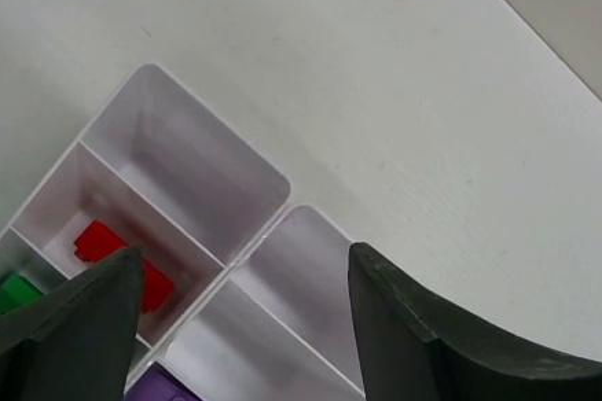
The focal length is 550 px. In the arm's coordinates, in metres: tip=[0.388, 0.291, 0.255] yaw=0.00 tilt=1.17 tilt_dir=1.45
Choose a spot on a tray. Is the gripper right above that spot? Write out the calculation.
Tray: pixel (199, 149)
Going straight down, the gripper lands at: (182, 300)
Gap right in the picture ≈ 0.005 m
Gap up in the picture ≈ 0.080 m
Picture right, in the arm's axes = (cos(yaw), sin(yaw)) = (cos(0.00), sin(0.00)) = (1.000, 0.000)
Picture up, in the arm's axes = (-sin(yaw), cos(yaw)) = (0.000, 1.000)
Move = gap right × picture right + gap up × picture up = 0.005 × (1.000, 0.000) + 0.080 × (0.000, 1.000) = (0.005, 0.080) m
Goal = tip + move = (0.388, 0.291) + (0.005, 0.080) = (0.393, 0.371) m
Length of the move = √(0.005² + 0.080²) = 0.080 m
Lined up (within 0.02 m)? 0.080 ≥ 0.02, so no
